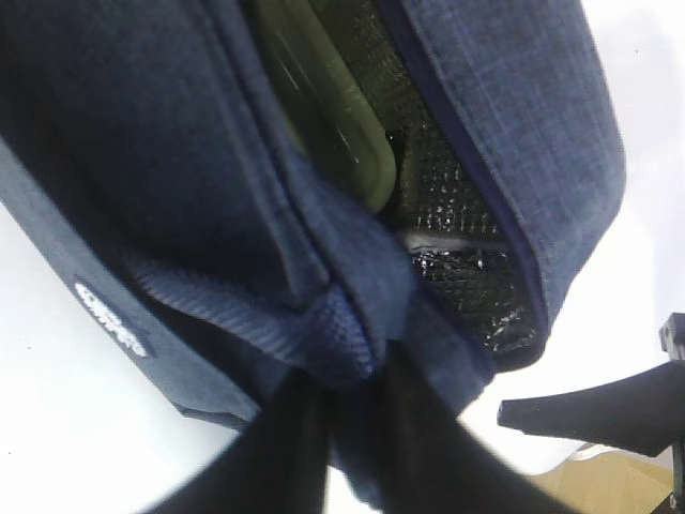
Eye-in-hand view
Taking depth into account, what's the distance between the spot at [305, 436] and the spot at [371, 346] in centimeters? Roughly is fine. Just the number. 2
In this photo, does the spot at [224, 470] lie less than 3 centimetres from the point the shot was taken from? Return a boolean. False
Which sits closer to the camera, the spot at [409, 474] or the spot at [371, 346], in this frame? spot at [409, 474]
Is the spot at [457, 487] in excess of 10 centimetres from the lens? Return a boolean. False
